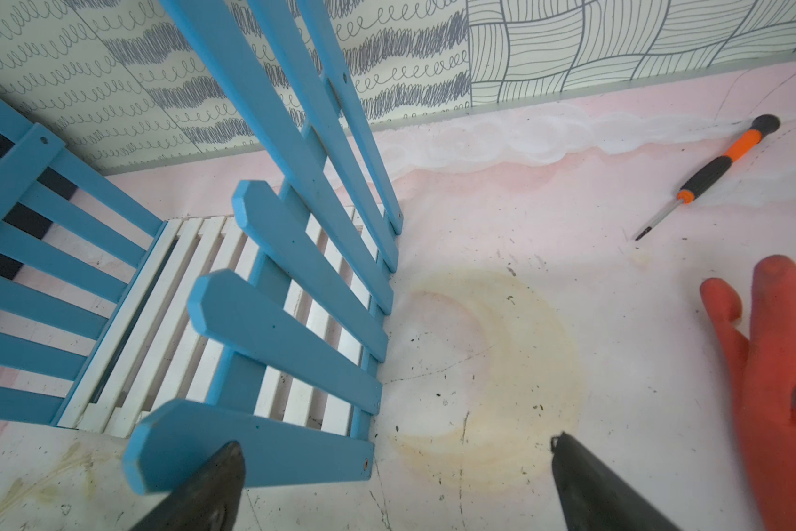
**Question:** Up or down in my own frame, to aim at the orange screwdriver?
**Answer:** up

**Question:** camera to the orange screwdriver distance pls
Use m. Just the number.
**Answer:** 0.242

**Question:** The orange screwdriver, left or right of the fingertips, and how much (m)? Just the number. Use signs: + is right.
**Answer:** +0.284

